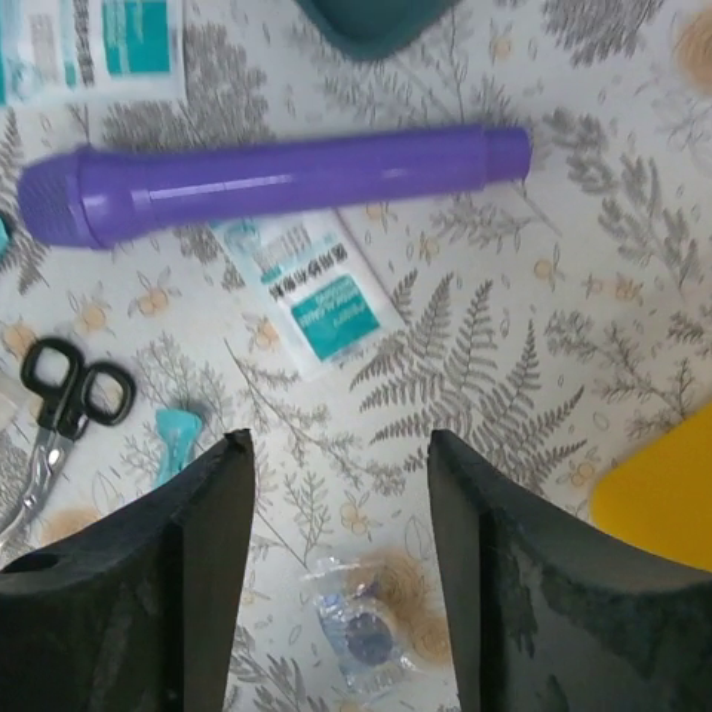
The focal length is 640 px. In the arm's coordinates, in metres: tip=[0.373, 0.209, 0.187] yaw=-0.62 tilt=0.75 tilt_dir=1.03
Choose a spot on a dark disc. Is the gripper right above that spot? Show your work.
Dark disc: at (355, 625)
Where the gripper would land: (371, 353)
Offset right in the picture ≈ -0.009 m
Offset up in the picture ≈ -0.151 m
Picture right, in the arm's axes = (cos(yaw), sin(yaw)) = (cos(-0.62), sin(-0.62)) = (0.814, -0.581)
Picture up, in the arm's axes = (-sin(yaw), cos(yaw)) = (0.581, 0.814)
Move = offset right * picture right + offset up * picture up = -0.009 * (0.814, -0.581) + (-0.151) * (0.581, 0.814) = (-0.095, -0.118) m
New position = tip + move = (0.373, 0.209) + (-0.095, -0.118) = (0.278, 0.091) m
Length of the move = sqrt((-0.095)^2 + (-0.118)^2) = 0.151 m
Lined up (within 0.02 m)? 0.151 >= 0.02, so no
